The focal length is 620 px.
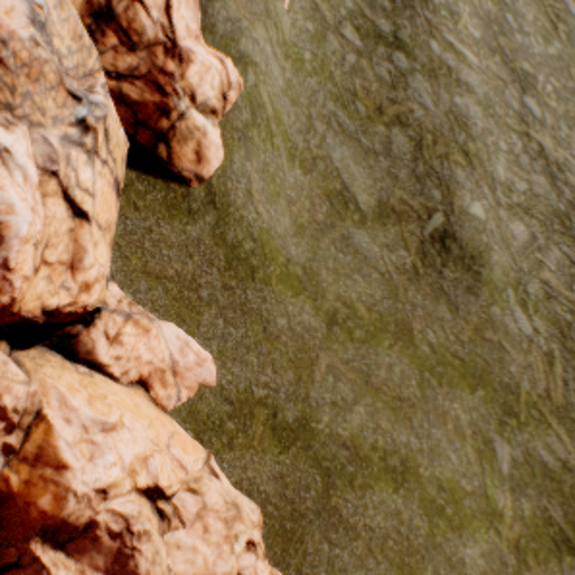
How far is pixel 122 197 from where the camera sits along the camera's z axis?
1191 cm

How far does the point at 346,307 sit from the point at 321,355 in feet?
5.76

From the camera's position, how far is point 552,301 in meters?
21.3

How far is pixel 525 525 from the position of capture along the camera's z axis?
16668mm

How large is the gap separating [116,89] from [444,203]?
10812 mm

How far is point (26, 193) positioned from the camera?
23.8 ft

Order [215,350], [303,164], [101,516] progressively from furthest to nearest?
1. [303,164]
2. [215,350]
3. [101,516]

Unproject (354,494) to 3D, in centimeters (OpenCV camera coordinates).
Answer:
(128, 436, 1332)

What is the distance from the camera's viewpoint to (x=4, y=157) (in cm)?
732

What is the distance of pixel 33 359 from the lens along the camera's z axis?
882 centimetres

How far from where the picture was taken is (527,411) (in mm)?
18618

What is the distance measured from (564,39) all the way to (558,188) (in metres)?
10.5

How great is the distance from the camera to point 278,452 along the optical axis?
1264cm

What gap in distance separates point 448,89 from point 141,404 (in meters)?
16.5

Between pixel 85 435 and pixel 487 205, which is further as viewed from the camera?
pixel 487 205

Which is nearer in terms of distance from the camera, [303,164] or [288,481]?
[288,481]

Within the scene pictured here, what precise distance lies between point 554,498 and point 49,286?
49.4ft

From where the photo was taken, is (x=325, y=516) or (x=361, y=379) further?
(x=361, y=379)

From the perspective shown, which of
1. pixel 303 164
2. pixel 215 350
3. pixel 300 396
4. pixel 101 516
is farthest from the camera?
pixel 303 164

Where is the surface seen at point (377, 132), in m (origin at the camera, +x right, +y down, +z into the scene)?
(2.48, -4.61, 19.13)

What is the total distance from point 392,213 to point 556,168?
9.77 metres

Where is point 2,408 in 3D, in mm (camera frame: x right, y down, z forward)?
(-3843, 1625, 7758)

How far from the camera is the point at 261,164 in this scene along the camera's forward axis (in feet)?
48.4
